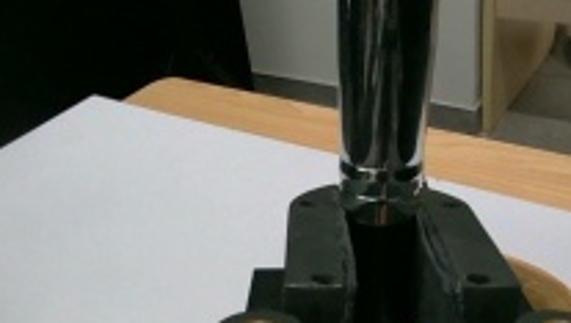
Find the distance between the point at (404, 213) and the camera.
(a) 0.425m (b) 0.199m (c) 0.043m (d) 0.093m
d
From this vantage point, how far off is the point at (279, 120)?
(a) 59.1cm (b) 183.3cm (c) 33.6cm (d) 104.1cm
a
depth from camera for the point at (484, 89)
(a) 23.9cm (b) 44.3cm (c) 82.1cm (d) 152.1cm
d
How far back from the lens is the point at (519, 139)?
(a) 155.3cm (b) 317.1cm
a
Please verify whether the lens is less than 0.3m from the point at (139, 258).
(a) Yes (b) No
b
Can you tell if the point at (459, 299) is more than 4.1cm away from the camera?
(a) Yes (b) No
a
